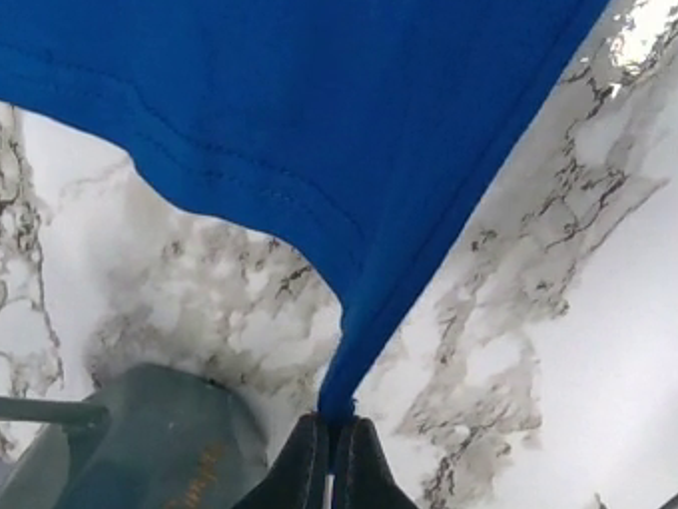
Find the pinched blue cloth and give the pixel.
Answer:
(230, 66)

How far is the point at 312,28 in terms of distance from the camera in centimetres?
17.7

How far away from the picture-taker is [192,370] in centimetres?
25.6

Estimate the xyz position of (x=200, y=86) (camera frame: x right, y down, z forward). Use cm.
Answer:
(-3.3, -3.9, 19.2)

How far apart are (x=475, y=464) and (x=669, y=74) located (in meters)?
0.140

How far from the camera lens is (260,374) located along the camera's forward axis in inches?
9.83

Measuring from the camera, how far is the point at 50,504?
201mm

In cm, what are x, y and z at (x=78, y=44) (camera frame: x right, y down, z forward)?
(-6.2, -5.0, 19.6)

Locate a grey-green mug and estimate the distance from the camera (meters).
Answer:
[112,478], 0.206 meters

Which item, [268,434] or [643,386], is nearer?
[643,386]

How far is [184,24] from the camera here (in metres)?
0.185

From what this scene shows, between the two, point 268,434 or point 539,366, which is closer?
point 539,366

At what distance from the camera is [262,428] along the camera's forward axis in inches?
10.46

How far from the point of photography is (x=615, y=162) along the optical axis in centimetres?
18.1

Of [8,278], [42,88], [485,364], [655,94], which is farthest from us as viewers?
[8,278]

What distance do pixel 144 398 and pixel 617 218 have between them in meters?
0.146

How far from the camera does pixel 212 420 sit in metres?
0.241

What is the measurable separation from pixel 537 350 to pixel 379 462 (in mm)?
115
